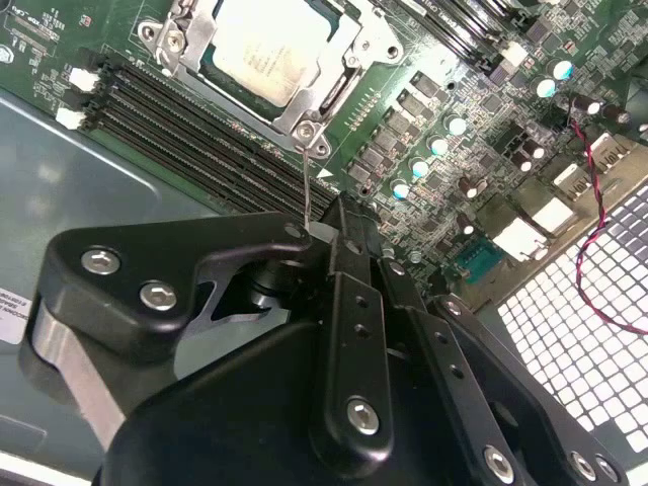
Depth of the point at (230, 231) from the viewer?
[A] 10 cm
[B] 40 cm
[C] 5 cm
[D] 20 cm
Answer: [A]
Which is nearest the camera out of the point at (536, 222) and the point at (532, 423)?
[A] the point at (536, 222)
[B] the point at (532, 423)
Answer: [B]
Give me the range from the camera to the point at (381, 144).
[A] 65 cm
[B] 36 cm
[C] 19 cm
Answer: [C]
